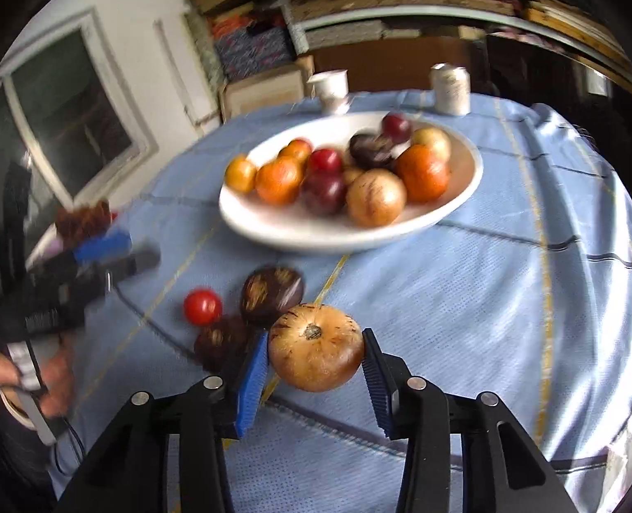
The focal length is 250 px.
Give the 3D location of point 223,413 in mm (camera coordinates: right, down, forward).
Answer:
(-29, 48, 64)

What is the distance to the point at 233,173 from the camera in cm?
23.1

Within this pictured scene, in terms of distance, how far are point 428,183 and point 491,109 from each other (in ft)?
1.242

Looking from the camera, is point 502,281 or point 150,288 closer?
point 502,281

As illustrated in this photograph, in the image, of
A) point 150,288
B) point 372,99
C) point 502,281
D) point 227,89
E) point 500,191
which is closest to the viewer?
point 502,281

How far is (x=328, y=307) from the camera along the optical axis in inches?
4.81

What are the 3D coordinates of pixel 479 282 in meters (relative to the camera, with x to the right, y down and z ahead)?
(0.109, 0.016, 0.144)

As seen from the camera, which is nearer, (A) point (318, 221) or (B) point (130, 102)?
(A) point (318, 221)

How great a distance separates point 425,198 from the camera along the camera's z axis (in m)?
0.182

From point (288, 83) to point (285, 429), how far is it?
144.8cm

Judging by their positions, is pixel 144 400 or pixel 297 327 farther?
pixel 297 327

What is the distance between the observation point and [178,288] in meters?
0.216

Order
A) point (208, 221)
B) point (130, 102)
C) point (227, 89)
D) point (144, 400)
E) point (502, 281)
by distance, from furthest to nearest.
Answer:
1. point (227, 89)
2. point (130, 102)
3. point (208, 221)
4. point (502, 281)
5. point (144, 400)

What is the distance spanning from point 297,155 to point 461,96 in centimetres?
30.7

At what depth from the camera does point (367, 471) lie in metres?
0.090

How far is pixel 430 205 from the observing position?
183mm

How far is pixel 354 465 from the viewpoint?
9.3 cm

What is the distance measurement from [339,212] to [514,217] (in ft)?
0.518

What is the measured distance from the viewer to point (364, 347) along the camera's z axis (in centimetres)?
10.9

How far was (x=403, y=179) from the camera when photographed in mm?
184

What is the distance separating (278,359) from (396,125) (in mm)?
272

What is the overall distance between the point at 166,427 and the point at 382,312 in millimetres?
131

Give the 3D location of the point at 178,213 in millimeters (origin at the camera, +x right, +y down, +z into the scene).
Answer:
(-198, -65, 326)
